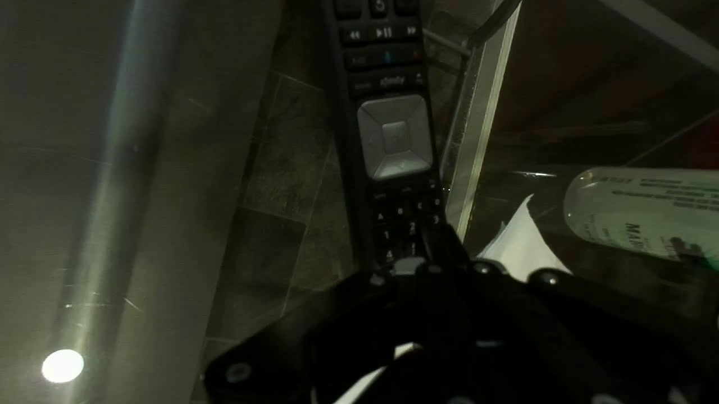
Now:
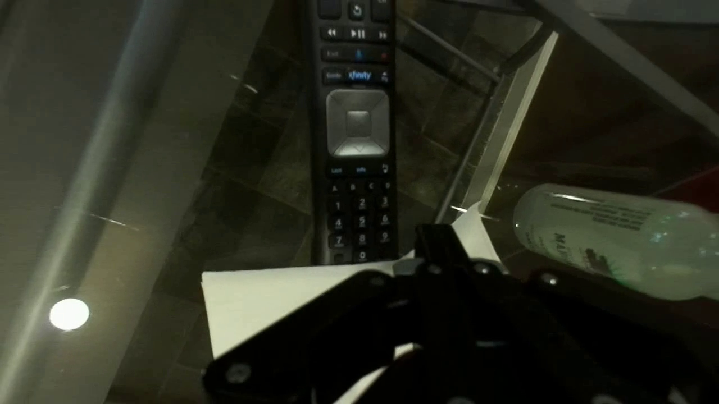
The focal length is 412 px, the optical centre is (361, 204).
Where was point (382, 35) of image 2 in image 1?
[410, 30]
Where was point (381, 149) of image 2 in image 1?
[424, 162]
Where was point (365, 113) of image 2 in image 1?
[402, 124]
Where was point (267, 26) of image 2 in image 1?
[272, 38]
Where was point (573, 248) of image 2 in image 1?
[651, 237]
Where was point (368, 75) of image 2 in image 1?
[402, 79]
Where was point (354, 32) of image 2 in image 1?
[379, 32]
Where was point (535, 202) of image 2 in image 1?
[589, 189]
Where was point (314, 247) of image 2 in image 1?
hidden
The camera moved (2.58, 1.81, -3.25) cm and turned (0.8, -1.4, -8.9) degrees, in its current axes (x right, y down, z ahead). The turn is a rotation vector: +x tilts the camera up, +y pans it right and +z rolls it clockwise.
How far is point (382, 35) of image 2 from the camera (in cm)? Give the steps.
In image 1: (410, 30)
Lens distortion: small
With the camera's turn undone = (410, 30) rotated by (-0.8, 1.4, 8.9) degrees = (446, 46)
Parallax in x = 446 - 382 = 64 px
Pixels from centre = 446 - 361 = 85 px
Depth = (focal length × move right - pixels from centre × move ahead) / parallax = (412 × 2.58 - 85 × (-3.25)) / 64 = (1062.96 - (-276.25)) / 64 = 1339.21 / 64 = 20.9 cm
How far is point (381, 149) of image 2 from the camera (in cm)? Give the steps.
In image 1: (424, 162)
Lens distortion: small
With the camera's turn undone = (424, 162) rotated by (-0.8, 1.4, 8.9) degrees = (440, 179)
Parallax in x = 440 - 381 = 59 px
Pixels from centre = 440 - 361 = 79 px
Depth = (focal length × move right - pixels from centre × move ahead) / parallax = (412 × 2.58 - 79 × (-3.25)) / 59 = (1062.96 - (-256.75)) / 59 = 1319.71 / 59 = 22.4 cm
